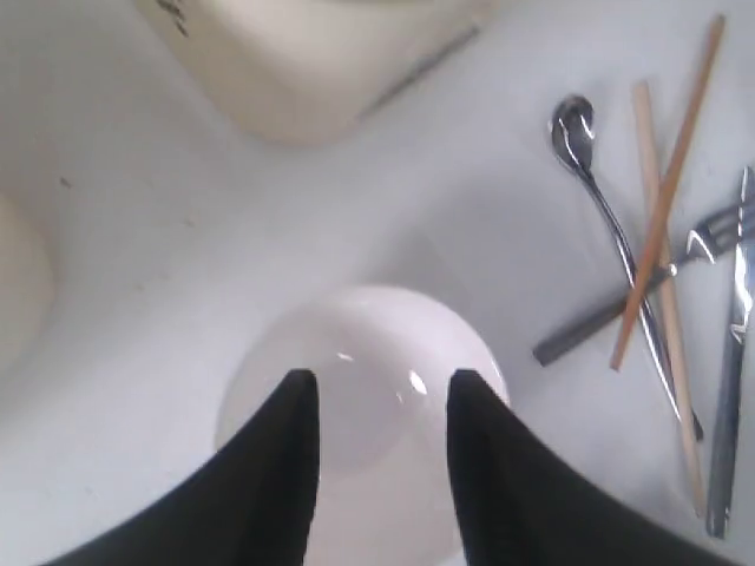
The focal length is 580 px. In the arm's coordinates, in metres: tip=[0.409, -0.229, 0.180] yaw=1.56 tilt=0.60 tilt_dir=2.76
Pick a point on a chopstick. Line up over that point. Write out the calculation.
Chopstick: pixel (662, 211)
Spot straight below the gripper: (298, 389)
Gap right in the image ≈ 0.201 m
Gap up in the image ≈ 0.097 m
Image right, in the arm's axes = (cos(yaw), sin(yaw)) = (cos(1.56), sin(1.56)) = (0.011, 1.000)
Image up, in the arm's axes = (-sin(yaw), cos(yaw)) = (-1.000, 0.011)
Move = gap right × image right + gap up × image up = 0.201 × (0.011, 1.000) + 0.097 × (-1.000, 0.011) = (-0.095, 0.202) m
Target = tip + move = (0.409, -0.229) + (-0.095, 0.202) = (0.314, -0.027) m
Length of the move = √((-0.095)² + 0.202²) = 0.223 m
Lined up already (within 0.02 m)? 0.223 ≥ 0.02, so no
